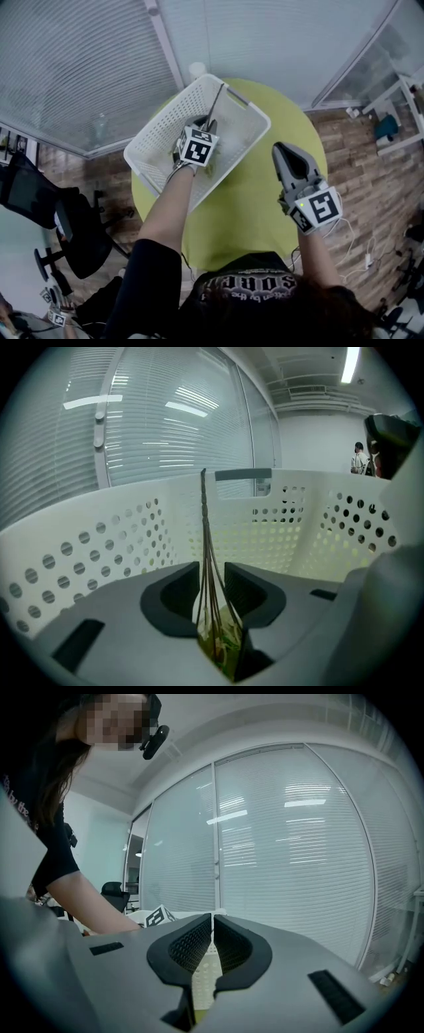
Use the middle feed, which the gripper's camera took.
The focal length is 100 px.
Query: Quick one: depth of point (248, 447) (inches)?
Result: The depth is 31.4 in.
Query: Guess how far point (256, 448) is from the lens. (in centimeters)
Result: It's 91.1 cm away.
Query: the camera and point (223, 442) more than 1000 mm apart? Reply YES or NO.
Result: NO
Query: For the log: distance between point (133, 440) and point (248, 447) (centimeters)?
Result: Just about 90.6 cm.
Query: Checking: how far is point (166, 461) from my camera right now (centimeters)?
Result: Depth: 36.0 cm.
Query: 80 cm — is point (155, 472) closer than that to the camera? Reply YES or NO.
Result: YES
